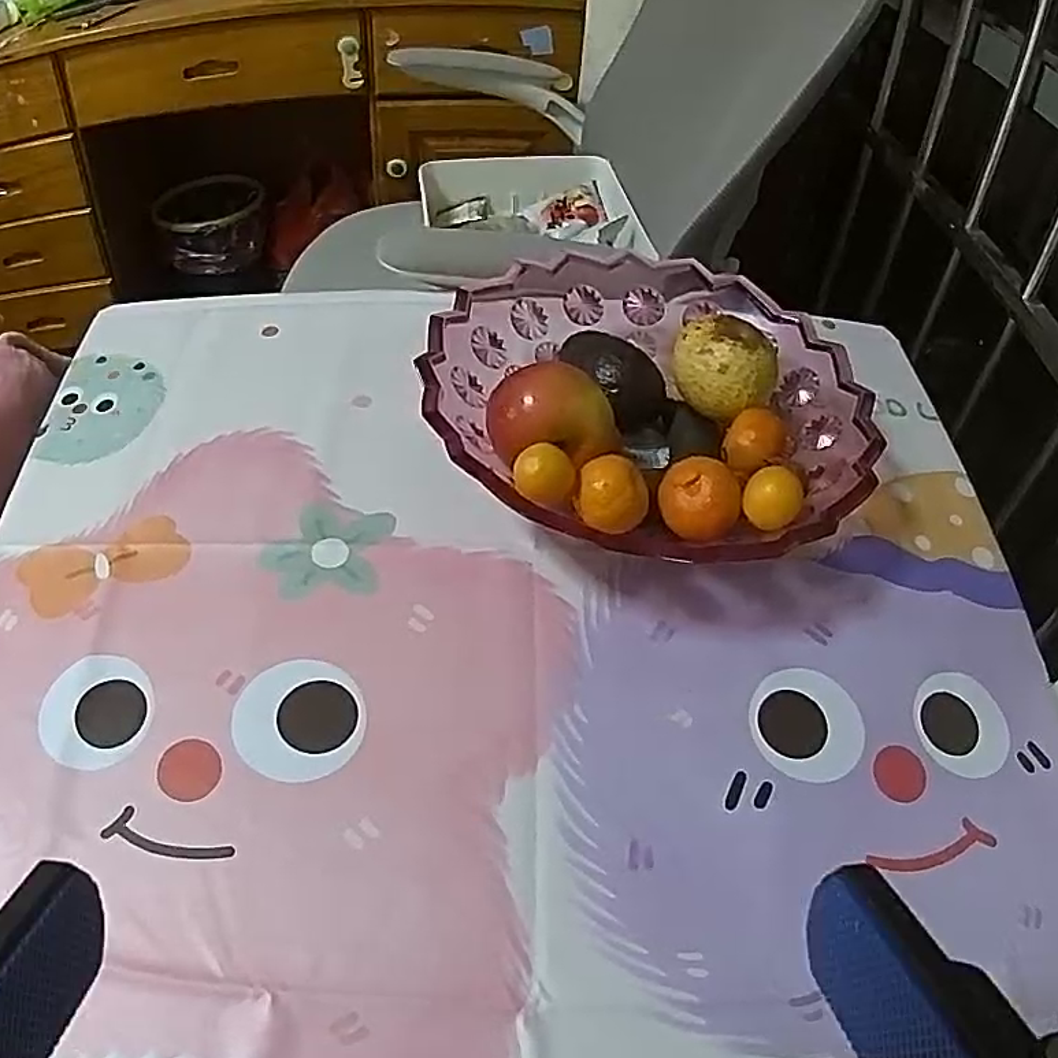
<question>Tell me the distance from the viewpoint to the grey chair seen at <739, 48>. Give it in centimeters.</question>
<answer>Roughly 60.4 centimeters</answer>
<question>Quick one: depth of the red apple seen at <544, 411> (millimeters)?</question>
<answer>Roughly 419 millimeters</answer>
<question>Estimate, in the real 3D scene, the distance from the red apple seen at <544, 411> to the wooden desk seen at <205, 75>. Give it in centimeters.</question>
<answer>Roughly 106.4 centimeters</answer>
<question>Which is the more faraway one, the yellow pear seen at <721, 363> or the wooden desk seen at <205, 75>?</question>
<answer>The wooden desk</answer>
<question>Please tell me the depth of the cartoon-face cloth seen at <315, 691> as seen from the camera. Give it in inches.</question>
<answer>Roughly 16.7 inches</answer>
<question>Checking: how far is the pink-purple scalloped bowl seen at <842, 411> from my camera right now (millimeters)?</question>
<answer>Roughly 461 millimeters</answer>
